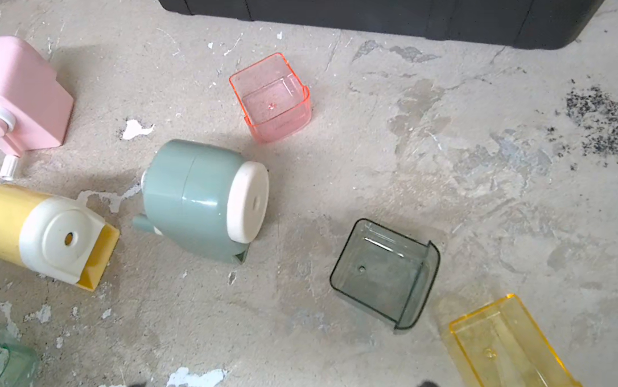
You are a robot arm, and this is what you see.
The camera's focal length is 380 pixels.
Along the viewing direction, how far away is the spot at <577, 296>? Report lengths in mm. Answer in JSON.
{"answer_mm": 260}

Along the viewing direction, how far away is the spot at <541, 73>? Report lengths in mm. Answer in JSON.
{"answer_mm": 327}

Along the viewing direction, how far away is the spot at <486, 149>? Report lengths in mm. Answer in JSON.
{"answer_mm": 306}

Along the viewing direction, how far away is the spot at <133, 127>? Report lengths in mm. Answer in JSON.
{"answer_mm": 350}

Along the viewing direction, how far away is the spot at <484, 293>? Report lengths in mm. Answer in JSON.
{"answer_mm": 266}

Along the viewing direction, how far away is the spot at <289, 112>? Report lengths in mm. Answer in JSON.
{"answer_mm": 301}

